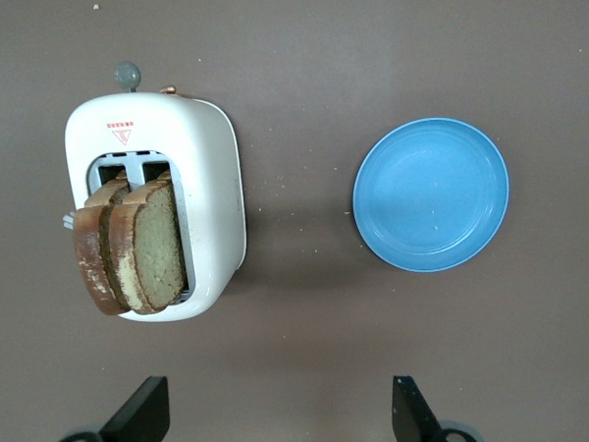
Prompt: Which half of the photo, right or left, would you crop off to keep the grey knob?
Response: right

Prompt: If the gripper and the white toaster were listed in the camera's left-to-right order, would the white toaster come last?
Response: no

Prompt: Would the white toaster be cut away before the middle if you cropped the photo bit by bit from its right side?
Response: no

